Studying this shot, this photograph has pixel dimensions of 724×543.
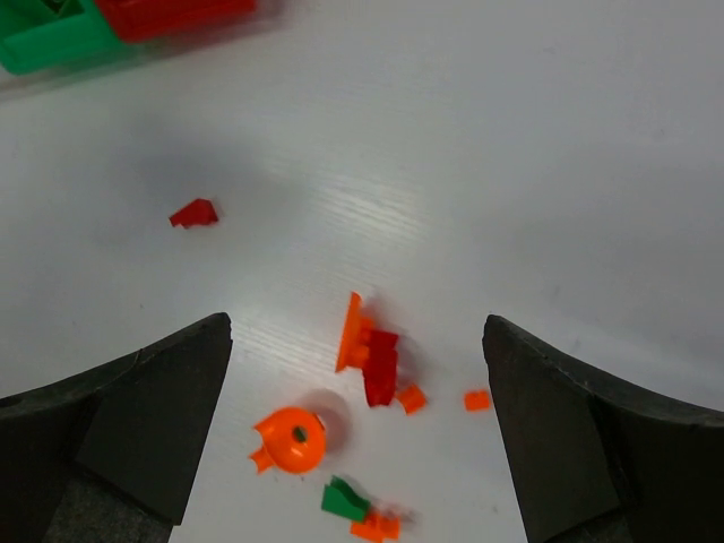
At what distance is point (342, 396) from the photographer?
328mm

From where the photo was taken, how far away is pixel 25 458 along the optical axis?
6.3cm

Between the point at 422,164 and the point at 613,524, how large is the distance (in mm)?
269

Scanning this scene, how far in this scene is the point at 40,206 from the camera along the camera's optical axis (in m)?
0.416

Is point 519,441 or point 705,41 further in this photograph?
point 705,41

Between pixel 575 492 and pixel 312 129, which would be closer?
pixel 575 492

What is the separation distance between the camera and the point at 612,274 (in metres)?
0.279

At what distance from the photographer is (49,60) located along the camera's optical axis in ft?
1.229

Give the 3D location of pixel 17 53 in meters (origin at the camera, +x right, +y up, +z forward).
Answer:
(-0.300, 0.183, 0.374)

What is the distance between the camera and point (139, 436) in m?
0.093

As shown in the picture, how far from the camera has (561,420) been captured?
86 mm

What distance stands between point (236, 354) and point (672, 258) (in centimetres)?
31.3

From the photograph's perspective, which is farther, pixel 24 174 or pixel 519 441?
pixel 24 174

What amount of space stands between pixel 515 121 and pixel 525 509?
253 mm

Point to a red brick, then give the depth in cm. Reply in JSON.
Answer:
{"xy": [379, 365], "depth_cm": 28.8}

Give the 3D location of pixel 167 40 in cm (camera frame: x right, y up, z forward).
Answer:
(-17.5, 19.7, 37.8)

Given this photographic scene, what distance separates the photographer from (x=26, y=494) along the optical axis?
0.064 m

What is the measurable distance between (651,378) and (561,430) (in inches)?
9.16
